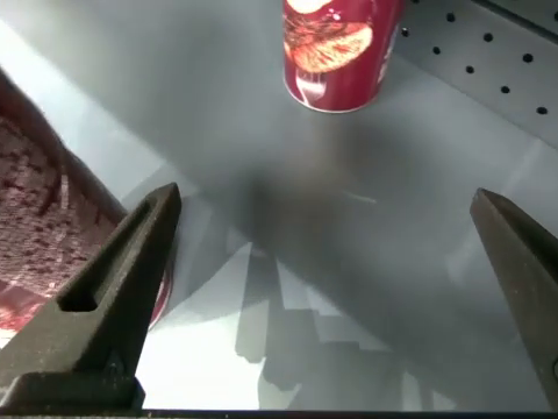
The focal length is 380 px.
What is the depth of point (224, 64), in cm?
27.3
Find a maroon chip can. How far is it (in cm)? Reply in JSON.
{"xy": [338, 30], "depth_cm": 18.5}
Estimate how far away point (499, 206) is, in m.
0.105
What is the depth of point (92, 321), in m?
0.072
